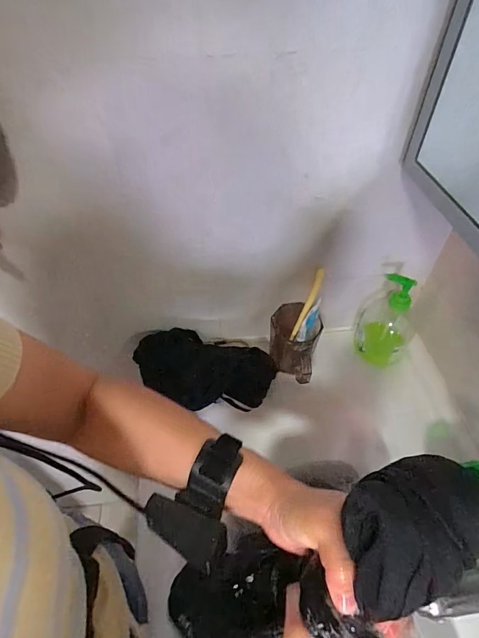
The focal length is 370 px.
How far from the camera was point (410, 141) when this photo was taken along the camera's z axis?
0.419 meters

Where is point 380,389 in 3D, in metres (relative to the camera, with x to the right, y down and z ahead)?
(0.235, 0.117, 0.612)

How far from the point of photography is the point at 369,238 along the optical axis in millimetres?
537

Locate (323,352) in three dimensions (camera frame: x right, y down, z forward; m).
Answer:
(0.150, 0.059, 0.656)

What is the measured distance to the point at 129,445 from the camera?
316mm

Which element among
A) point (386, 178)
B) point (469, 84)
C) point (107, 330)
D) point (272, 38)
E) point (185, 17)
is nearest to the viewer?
point (185, 17)

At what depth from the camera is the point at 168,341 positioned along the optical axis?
1.891 feet

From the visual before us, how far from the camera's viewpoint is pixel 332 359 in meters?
0.649

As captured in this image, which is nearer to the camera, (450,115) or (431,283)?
(450,115)

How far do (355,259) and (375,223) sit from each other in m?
0.067

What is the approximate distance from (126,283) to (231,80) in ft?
1.000

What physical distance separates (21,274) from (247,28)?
40.8 centimetres

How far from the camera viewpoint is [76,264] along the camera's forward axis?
0.515 m

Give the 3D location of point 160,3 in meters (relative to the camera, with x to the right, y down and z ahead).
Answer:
(-0.057, -0.227, 0.264)

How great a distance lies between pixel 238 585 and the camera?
0.345 m

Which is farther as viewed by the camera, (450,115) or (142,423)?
(450,115)

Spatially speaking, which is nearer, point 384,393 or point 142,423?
point 142,423

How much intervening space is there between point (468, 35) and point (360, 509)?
406mm

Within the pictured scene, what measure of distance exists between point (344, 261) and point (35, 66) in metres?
0.440

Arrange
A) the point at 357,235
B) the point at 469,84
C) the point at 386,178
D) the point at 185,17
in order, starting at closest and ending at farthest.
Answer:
the point at 185,17
the point at 469,84
the point at 386,178
the point at 357,235

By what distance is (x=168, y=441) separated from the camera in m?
0.313

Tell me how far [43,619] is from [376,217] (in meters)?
0.520

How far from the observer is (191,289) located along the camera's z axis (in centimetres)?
57.0
